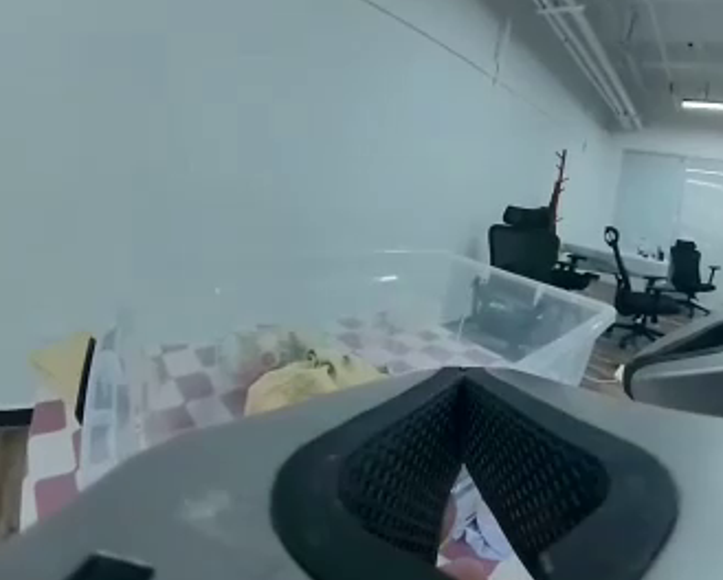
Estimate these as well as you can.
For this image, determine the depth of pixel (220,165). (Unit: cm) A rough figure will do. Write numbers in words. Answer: one hundred thirty-four centimetres
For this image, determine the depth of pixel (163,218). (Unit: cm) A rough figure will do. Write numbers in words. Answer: one hundred thirty centimetres
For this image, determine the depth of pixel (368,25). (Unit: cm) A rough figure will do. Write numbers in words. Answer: one hundred forty-one centimetres
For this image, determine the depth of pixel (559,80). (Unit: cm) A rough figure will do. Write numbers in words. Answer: two hundred sixty centimetres
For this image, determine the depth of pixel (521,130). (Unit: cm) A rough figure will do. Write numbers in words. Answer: two hundred forty-eight centimetres
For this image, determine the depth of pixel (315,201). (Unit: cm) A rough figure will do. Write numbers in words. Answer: one hundred sixty-six centimetres
